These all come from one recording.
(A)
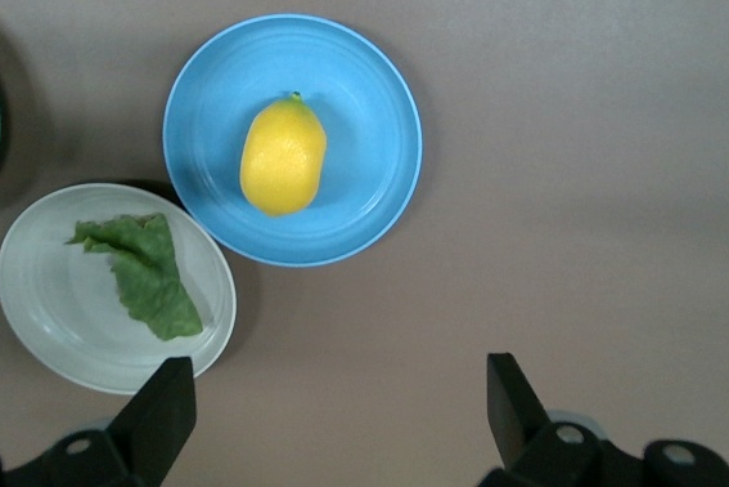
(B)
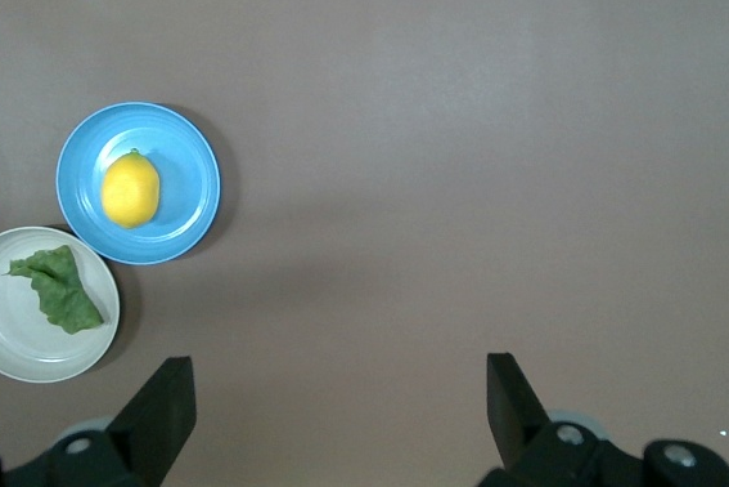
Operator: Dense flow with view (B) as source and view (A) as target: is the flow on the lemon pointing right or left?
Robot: right
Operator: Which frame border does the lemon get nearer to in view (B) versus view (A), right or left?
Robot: left
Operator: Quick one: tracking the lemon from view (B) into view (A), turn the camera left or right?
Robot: right
